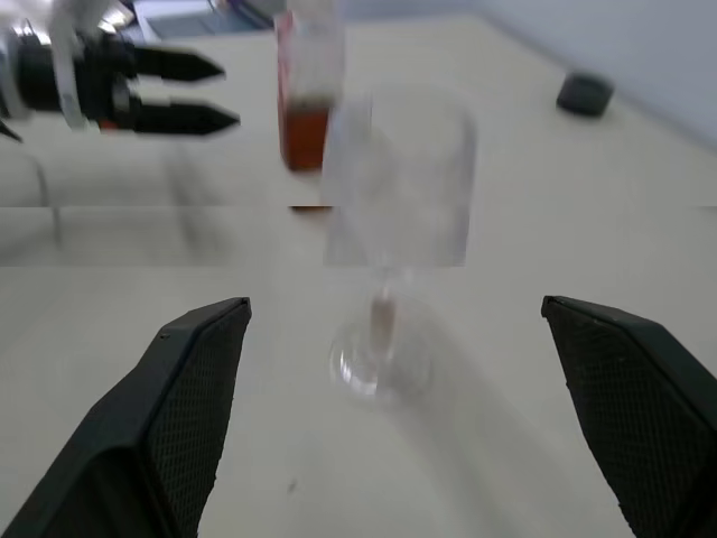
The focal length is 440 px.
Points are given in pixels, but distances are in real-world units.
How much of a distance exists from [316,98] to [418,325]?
9.34 inches

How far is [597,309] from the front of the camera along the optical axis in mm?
86

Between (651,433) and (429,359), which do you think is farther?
(429,359)

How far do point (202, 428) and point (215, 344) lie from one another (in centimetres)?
1.5

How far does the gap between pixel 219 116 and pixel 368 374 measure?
0.234 metres

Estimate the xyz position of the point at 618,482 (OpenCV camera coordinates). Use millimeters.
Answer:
(45, 36, 74)

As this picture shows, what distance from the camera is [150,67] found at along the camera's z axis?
36.7 centimetres

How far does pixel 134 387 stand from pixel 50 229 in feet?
1.310

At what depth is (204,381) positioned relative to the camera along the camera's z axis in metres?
0.074

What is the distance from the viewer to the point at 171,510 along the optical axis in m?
0.062

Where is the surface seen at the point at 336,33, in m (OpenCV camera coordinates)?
(-0.016, -0.223, 0.415)

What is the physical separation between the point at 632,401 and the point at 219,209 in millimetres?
399

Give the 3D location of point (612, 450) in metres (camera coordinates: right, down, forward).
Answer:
(0.045, 0.031, 0.076)

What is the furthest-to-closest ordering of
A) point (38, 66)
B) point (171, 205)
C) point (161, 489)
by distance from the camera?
point (171, 205) > point (38, 66) > point (161, 489)

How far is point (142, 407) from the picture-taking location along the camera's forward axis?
0.060 meters

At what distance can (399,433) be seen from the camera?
0.929 feet

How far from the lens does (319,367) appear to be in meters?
0.310

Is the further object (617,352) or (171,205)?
(171,205)

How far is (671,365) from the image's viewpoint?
0.218 ft

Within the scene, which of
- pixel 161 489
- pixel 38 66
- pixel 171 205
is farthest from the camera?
pixel 171 205

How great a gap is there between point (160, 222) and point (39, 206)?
0.371 feet

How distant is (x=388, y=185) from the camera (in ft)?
0.673
